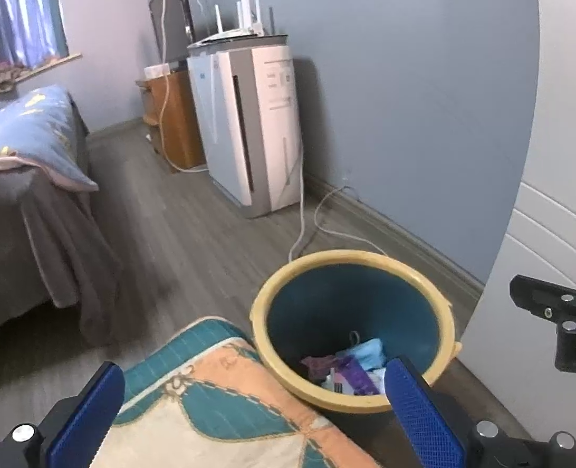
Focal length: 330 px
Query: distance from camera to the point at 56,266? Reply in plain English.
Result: In camera coordinates, the point at 56,266 has a depth of 56 centimetres.
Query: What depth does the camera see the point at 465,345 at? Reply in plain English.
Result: The point at 465,345 appears at a camera distance of 56 centimetres.
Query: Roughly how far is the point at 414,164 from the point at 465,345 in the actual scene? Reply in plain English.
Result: distance from the point at 414,164 to the point at 465,345 is roughly 44 centimetres
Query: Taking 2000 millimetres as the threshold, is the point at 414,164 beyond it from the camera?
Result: No.
